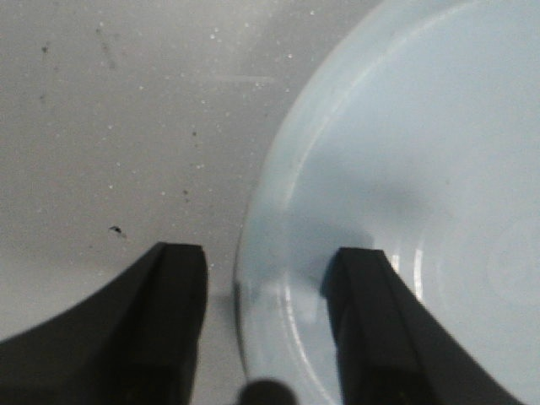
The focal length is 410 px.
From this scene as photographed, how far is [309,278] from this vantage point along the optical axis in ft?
0.398

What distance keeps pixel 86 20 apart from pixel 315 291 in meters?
0.097

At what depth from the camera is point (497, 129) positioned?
11.9 cm

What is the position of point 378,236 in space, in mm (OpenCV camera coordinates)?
(32, 16, 122)

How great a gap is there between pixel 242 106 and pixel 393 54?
43 mm

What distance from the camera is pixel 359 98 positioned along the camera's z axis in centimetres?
11.4

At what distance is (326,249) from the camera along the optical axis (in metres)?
0.120

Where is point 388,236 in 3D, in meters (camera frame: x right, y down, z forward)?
(0.035, 0.016, 0.122)

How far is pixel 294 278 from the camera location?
0.397 feet

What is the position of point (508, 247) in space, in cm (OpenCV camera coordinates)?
(7.1, 1.9, 12.6)

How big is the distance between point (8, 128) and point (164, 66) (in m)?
0.045

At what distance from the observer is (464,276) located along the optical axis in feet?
0.413

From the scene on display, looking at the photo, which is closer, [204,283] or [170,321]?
[170,321]

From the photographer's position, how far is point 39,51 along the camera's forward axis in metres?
0.109

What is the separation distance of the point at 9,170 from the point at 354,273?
9.6 cm

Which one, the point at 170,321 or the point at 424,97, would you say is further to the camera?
the point at 424,97

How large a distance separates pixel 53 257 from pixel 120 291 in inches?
1.81

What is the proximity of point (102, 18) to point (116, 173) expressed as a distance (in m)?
0.041

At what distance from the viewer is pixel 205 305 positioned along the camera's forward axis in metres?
0.113

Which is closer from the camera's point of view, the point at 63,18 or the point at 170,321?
the point at 170,321

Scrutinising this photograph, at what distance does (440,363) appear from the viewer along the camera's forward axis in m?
0.072
